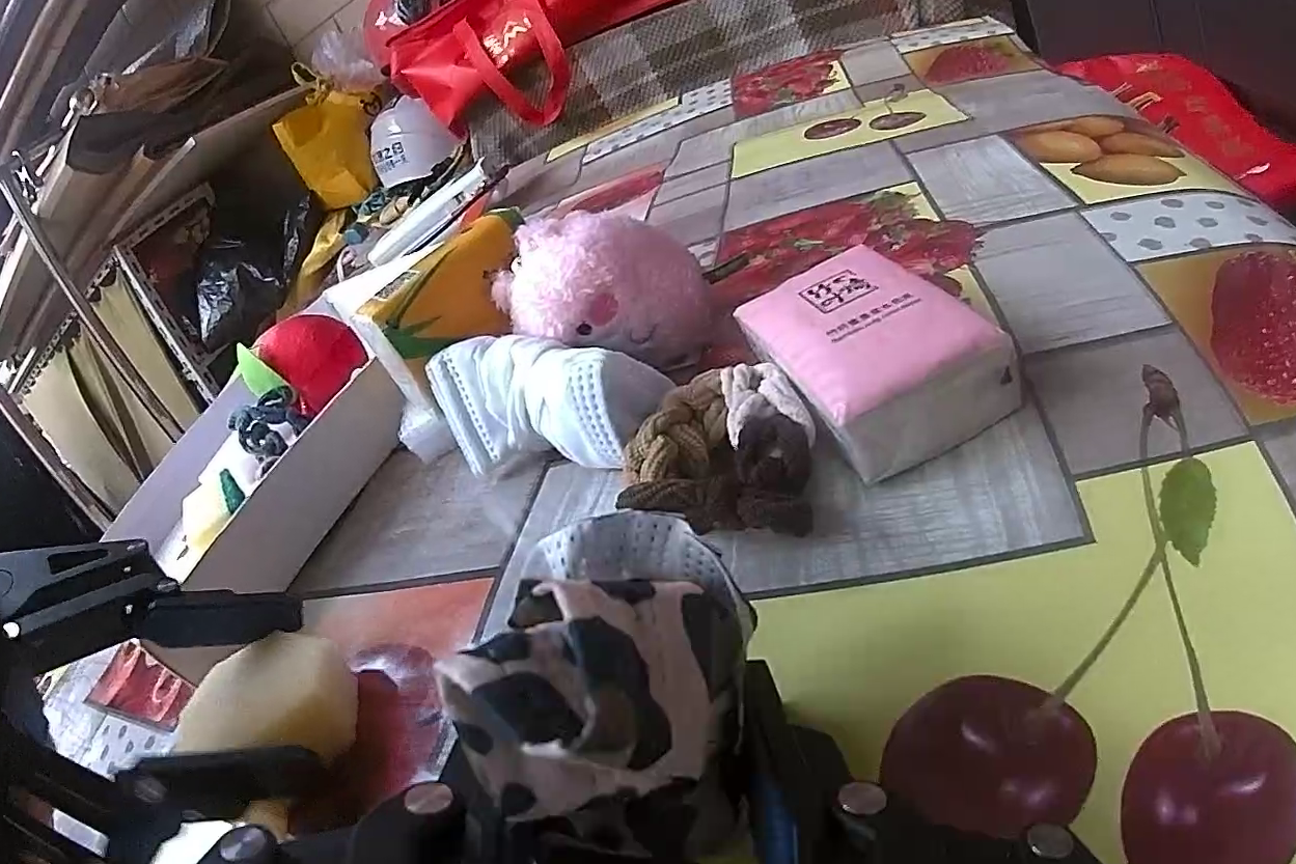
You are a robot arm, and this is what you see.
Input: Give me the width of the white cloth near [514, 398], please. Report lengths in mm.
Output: I'd say 35 mm.
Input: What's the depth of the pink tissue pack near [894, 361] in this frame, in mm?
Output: The depth is 141 mm.
